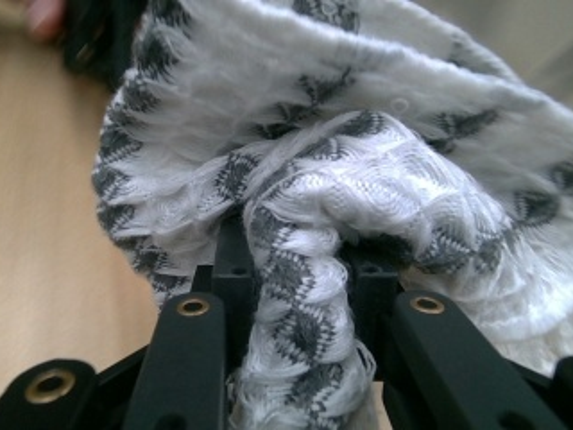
[request] Estimate the camera's range to the surface at (192, 129). No need to be exact.
[reply] 9 centimetres
[request] Quick one: depth of the surface at (382, 348)? No need to be exact.
[reply] 8 centimetres
[request] Estimate, in the real 3D scene, the distance from the surface at (332, 337) to the surface at (436, 95). No need to be exact.
[reply] 5 centimetres
[request] Is the surface at (332, 337) nearer the camera than the surface at (131, 235), or is it the reverse?
[reply] The surface at (332, 337)
